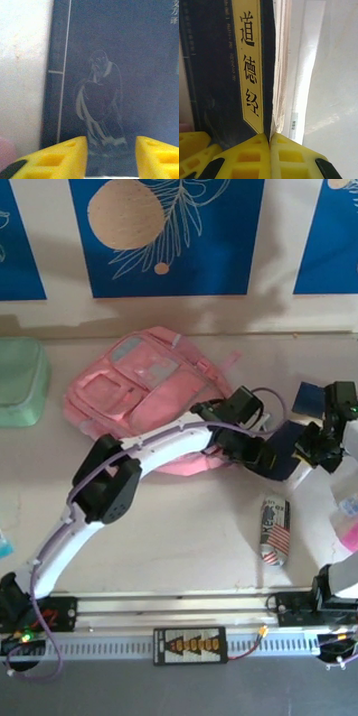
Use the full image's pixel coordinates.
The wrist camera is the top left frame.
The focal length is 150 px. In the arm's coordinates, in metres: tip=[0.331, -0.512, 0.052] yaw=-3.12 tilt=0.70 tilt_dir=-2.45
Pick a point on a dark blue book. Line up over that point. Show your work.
Dark blue book: at (138, 93)
Where the gripper would land: (104, 139)
Error right in the image ≈ 0.021 m
Error up in the image ≈ 0.032 m
Image right, in the arm's axes = (cos(yaw), sin(yaw)) = (cos(-3.12), sin(-3.12)) = (-1.000, -0.022)
Image up, in the arm's axes = (-sin(yaw), cos(yaw)) = (0.022, -1.000)
Move = error right · image right + error up · image up = 0.021 · (-1.000, -0.022) + 0.032 · (0.022, -1.000) = (-0.020, -0.032) m
New position = tip + move = (0.331, -0.512) + (-0.020, -0.032) = (0.311, -0.544) m
Distance to move = √((-0.020)² + (-0.032)²) = 0.038 m
Lined up already (within 0.02 m)? 0.038 ≥ 0.02, so no
